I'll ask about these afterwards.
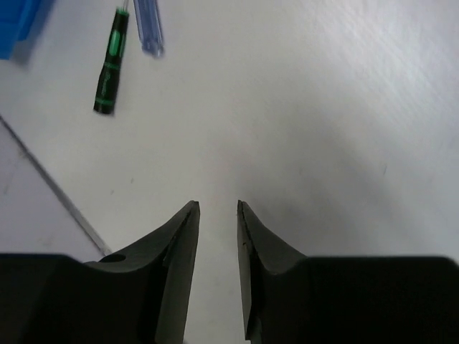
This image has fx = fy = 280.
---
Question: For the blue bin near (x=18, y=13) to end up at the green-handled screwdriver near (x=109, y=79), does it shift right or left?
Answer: right

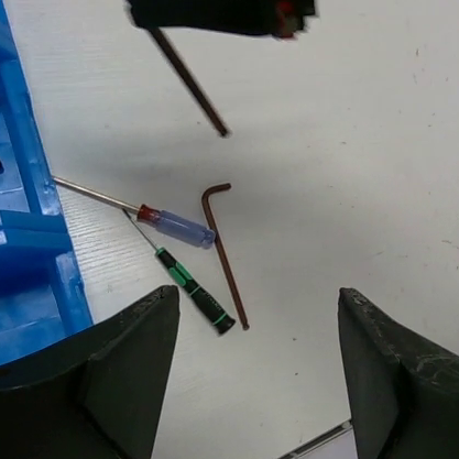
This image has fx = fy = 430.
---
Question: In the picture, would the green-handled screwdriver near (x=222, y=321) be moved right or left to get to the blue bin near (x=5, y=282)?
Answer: left

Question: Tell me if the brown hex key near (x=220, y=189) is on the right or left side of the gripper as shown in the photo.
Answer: left

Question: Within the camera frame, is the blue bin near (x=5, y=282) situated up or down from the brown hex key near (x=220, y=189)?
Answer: down

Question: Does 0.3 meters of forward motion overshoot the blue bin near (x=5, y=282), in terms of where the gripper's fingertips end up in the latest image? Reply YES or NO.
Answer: YES

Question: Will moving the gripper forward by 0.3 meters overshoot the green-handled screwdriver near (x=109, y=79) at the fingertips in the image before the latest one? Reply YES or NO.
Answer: YES

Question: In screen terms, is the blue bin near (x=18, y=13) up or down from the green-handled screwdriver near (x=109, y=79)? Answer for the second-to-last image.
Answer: up

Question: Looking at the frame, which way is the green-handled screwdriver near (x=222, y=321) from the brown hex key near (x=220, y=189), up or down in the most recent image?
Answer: down

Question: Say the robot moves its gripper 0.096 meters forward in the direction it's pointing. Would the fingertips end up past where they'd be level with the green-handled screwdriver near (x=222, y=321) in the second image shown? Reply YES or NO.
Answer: NO

